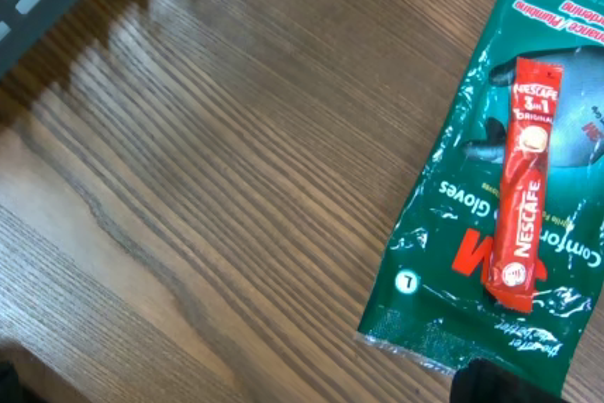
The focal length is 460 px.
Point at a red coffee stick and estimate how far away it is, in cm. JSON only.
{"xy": [539, 75], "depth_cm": 28.6}
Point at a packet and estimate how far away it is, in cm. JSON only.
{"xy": [592, 20], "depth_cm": 28.7}
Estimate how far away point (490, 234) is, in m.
0.283
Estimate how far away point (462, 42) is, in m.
0.305
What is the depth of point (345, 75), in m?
0.303
